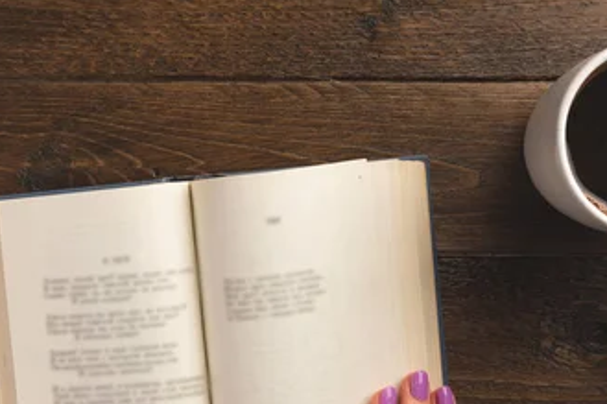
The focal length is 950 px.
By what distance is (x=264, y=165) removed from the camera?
72cm

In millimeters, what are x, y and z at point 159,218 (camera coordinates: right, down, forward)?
(-103, 12, 678)

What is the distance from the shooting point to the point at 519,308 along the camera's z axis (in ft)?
2.45

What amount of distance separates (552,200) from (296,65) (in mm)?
212

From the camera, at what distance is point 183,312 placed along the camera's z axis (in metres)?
0.69

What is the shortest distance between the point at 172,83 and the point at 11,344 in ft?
0.75

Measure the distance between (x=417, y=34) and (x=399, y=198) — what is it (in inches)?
5.1

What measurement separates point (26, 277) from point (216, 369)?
15cm

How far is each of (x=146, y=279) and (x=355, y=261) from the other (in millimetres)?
150

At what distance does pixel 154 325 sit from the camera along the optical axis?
0.68 metres

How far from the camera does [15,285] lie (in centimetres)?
69

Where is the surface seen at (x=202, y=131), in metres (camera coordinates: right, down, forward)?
(-0.08, -0.05, 0.72)

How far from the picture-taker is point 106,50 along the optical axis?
0.72 metres

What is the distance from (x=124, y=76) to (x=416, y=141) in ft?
0.74

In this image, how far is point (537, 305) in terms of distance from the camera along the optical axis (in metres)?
0.75

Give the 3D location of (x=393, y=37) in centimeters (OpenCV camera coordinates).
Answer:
(7, -12, 73)

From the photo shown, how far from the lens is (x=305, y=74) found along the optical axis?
0.73m

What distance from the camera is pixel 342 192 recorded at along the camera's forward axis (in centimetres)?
68
